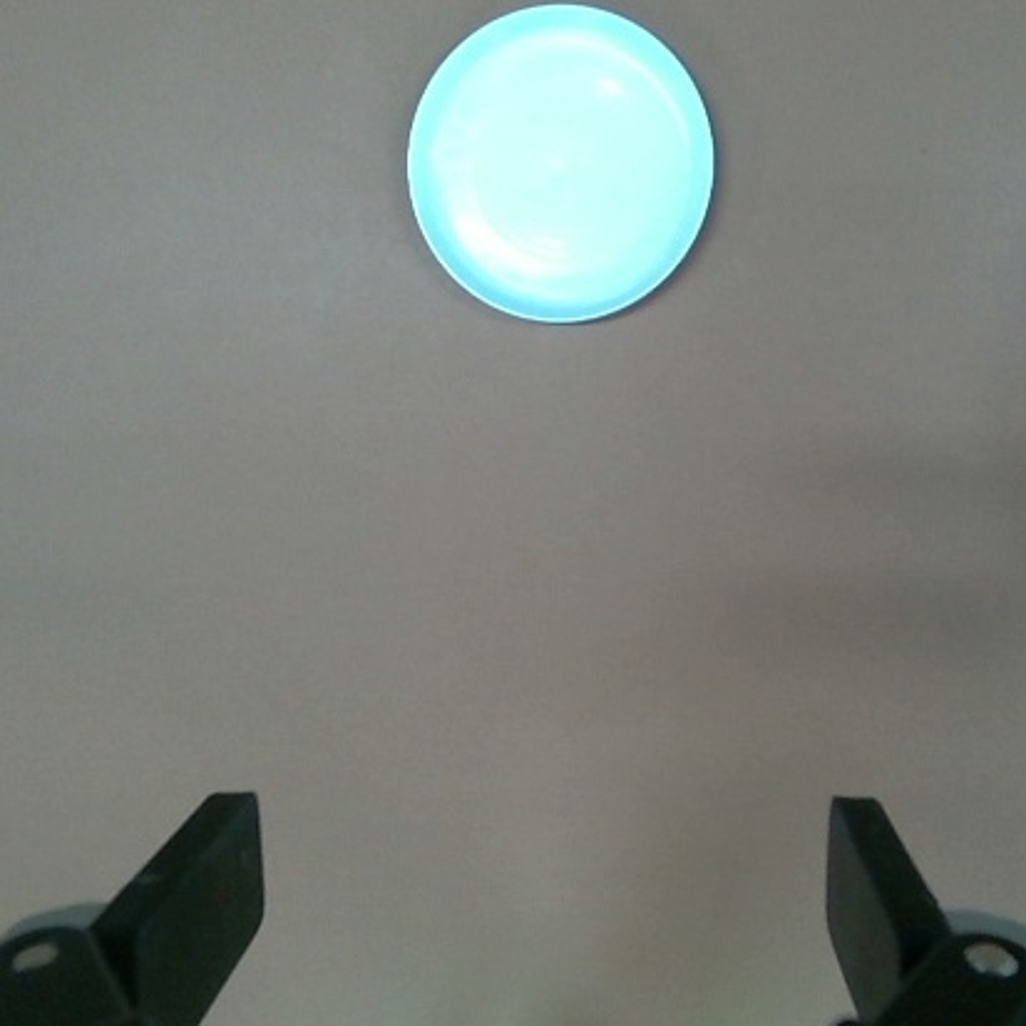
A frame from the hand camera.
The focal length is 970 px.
Input: How wide must the gripper open to fit around the light blue plate seen at (560, 142)? Measure in millimetres.
Output: 185 millimetres
Input: I'd like the distance from the camera to the light blue plate seen at (560, 142). Measure in millimetres.
Output: 589 millimetres
